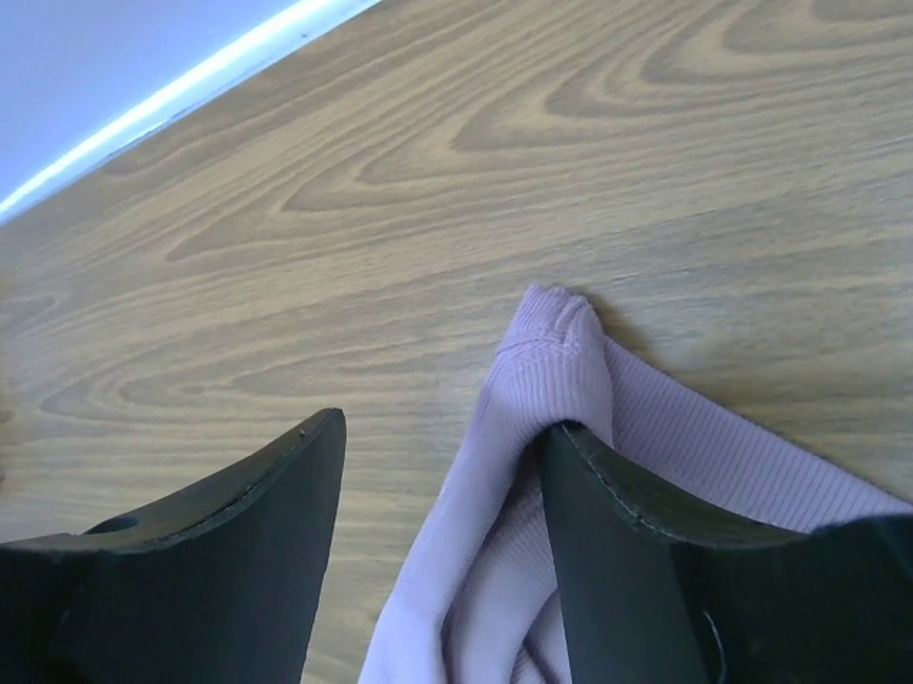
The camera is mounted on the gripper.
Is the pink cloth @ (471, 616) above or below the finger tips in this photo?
Below
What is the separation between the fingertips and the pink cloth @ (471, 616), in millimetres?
Around 66 millimetres
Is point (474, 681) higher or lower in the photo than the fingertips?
Lower
